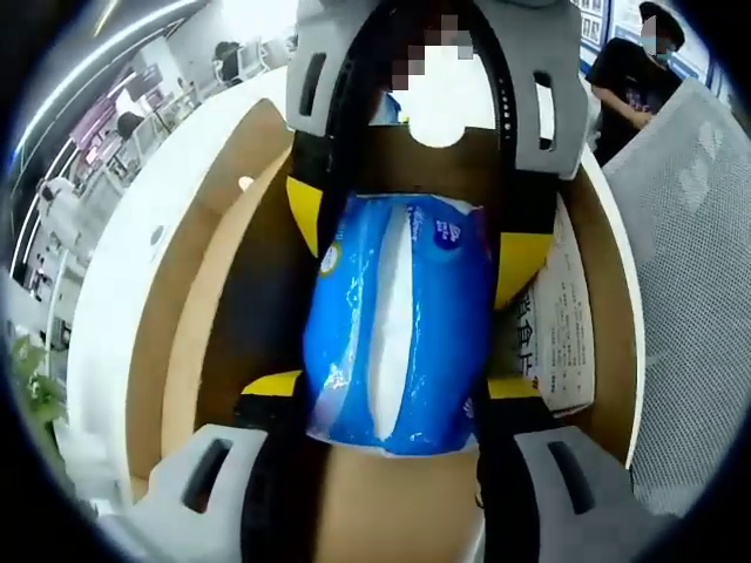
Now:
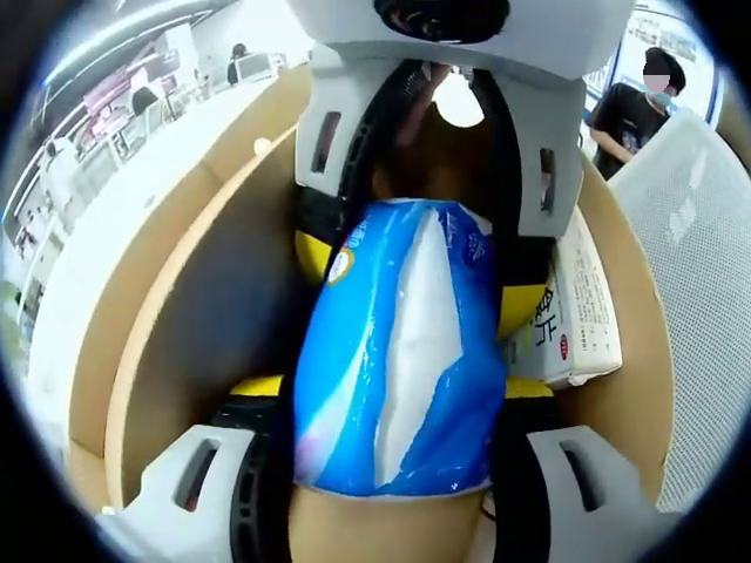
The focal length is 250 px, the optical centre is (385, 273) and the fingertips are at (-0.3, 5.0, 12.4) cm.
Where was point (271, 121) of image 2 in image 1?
[252, 156]
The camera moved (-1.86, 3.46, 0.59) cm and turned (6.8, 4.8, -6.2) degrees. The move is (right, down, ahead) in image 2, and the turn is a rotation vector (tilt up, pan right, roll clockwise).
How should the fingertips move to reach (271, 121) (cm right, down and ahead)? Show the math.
Same point in image 1: (252, 156)
Lens distortion: too large to triangulate
Estimated depth ~ 14.6 cm
Right of the camera ~ -8.5 cm
Down from the camera ~ -11.3 cm
From the fingertips = (right, down, depth) - fingertips = (-8.5, -11.3, 14.6) - (-0.3, 5.0, 12.4) = (-8.2, -16.3, 2.2) cm
Between the fingers? no
